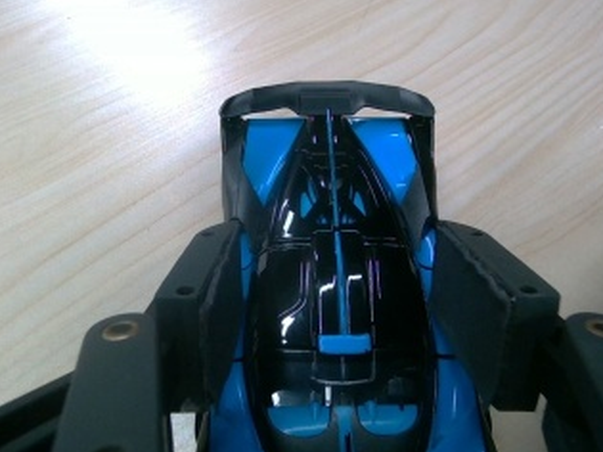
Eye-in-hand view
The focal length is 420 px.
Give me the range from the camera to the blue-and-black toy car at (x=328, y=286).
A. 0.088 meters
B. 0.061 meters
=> A.
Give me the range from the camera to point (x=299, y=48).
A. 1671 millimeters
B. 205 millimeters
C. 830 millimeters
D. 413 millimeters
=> B.
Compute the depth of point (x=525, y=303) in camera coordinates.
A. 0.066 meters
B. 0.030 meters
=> A.
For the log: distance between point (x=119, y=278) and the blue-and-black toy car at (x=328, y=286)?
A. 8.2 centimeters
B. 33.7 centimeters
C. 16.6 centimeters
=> A.
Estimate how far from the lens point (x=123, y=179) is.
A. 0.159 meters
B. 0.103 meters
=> A.
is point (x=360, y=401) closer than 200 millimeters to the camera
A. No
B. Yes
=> B.
